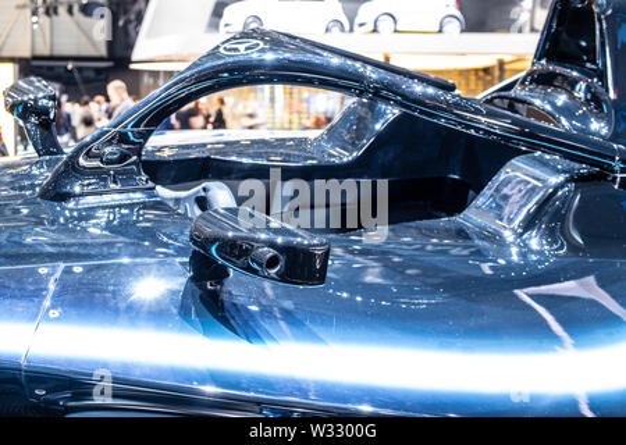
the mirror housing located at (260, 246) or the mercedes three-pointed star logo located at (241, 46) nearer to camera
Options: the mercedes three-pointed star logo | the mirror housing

the mirror housing

